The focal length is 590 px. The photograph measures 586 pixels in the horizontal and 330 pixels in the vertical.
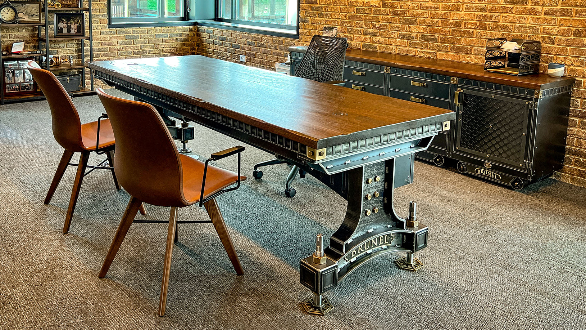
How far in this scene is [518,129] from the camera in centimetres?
411

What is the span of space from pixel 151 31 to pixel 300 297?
6.02 metres

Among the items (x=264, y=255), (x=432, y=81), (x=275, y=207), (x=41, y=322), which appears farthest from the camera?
(x=432, y=81)

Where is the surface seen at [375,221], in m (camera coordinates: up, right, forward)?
(-0.26, 0.39, 2.81)

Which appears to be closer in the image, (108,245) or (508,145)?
(108,245)

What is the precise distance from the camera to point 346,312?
2573mm

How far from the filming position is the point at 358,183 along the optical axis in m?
2.66

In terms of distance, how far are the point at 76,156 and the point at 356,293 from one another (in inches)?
113

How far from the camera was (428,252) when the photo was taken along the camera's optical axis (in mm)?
3191

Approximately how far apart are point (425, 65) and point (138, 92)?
89.8 inches

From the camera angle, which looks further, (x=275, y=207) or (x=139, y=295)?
(x=275, y=207)

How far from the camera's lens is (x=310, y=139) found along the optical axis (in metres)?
2.28

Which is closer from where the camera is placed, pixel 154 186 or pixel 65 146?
pixel 154 186

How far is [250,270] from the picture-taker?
293 cm

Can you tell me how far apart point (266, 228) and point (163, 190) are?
3.49 ft

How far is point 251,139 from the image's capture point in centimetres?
273

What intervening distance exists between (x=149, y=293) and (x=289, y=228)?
3.32 ft

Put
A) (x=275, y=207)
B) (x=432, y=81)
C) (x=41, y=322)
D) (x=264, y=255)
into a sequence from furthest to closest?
(x=432, y=81)
(x=275, y=207)
(x=264, y=255)
(x=41, y=322)

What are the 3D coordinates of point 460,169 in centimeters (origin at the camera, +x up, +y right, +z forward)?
(-3, 129, 459)

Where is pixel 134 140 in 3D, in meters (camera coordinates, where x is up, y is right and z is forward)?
(0.10, -0.65, 2.42)

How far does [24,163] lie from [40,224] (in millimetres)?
1349

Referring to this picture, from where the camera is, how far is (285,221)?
11.6ft

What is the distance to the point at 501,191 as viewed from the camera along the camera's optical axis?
4.22m
